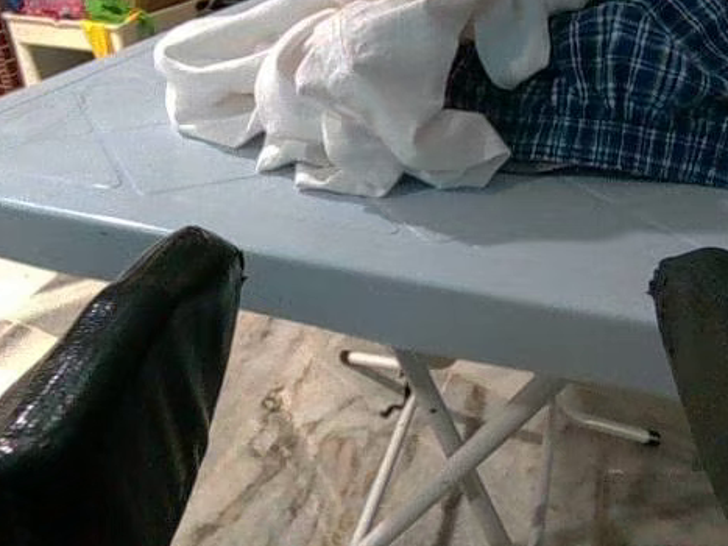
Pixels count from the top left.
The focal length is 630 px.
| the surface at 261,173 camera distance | 38 cm |
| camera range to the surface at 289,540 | 95 cm |
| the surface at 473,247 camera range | 30 cm |
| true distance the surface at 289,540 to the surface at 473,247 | 78 cm |
